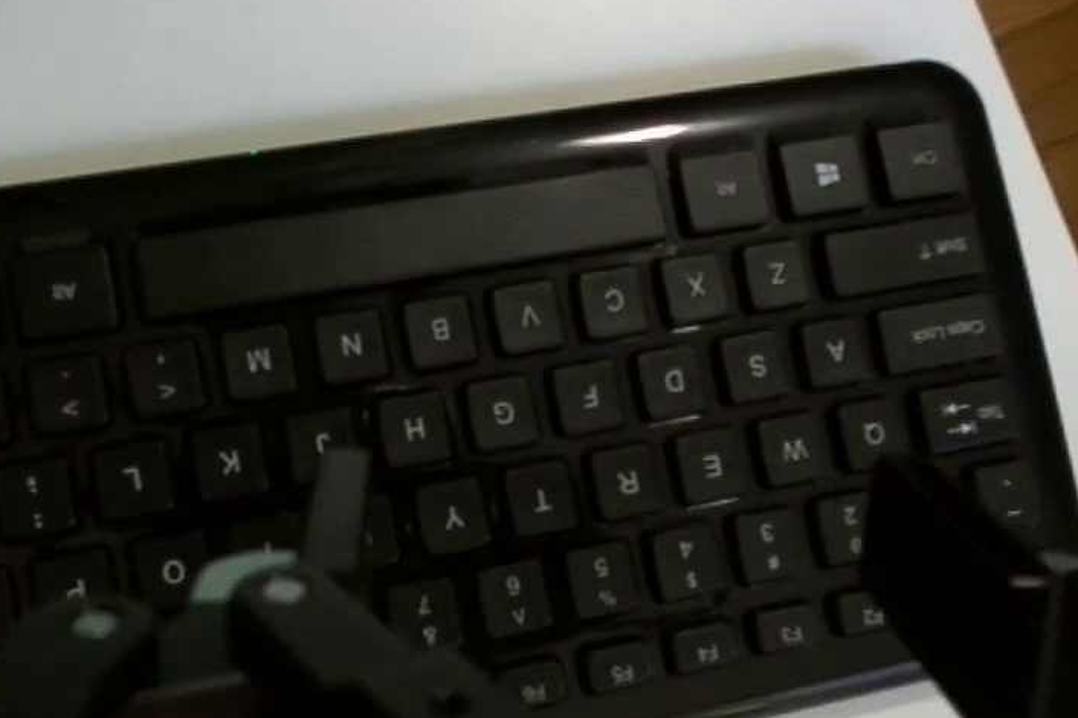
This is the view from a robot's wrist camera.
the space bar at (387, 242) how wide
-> 16 mm
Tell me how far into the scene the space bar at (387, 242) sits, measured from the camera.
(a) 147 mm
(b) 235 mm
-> b
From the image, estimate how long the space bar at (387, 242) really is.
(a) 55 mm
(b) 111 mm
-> b
